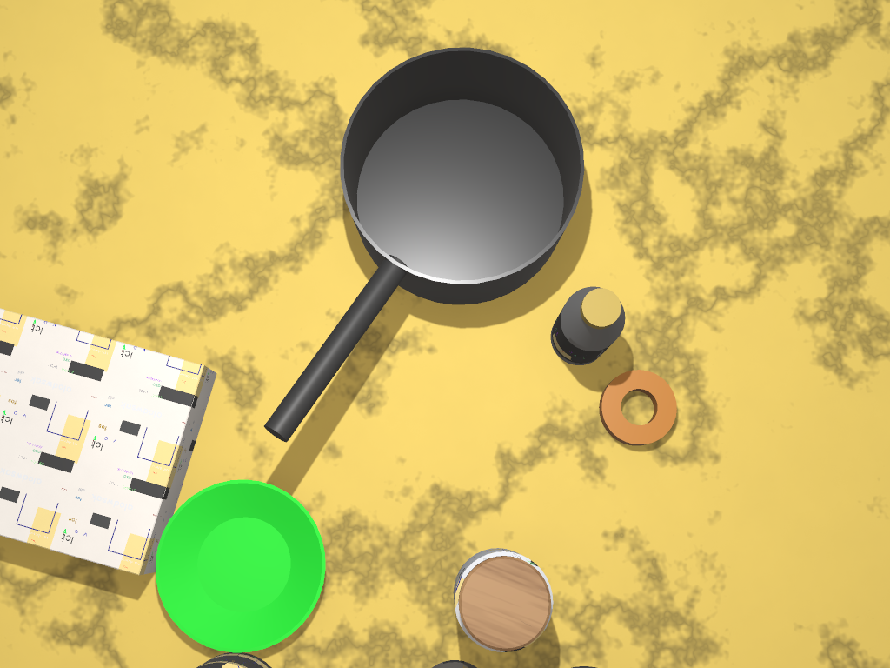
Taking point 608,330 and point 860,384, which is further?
point 860,384

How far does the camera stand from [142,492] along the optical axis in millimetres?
1009

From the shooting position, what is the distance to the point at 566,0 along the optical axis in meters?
1.136

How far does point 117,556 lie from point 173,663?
0.380 feet

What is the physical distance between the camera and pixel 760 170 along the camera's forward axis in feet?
3.648

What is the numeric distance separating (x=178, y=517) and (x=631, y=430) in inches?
15.67

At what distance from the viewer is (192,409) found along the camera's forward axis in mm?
1027

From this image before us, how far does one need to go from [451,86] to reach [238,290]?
0.868 ft

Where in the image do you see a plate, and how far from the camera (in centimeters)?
(240, 565), 105.5 centimeters

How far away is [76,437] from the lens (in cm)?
101.6

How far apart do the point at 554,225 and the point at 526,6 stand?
0.695 feet

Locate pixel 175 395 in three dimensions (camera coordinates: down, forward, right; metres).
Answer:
(0.051, 1.021, -0.227)

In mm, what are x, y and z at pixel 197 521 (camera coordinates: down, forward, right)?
(162, 1053, -214)

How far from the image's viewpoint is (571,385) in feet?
3.552

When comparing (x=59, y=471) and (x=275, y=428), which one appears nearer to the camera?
(x=275, y=428)

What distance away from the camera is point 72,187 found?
3.639 feet

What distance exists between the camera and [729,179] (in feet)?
3.644

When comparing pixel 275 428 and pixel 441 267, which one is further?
pixel 441 267
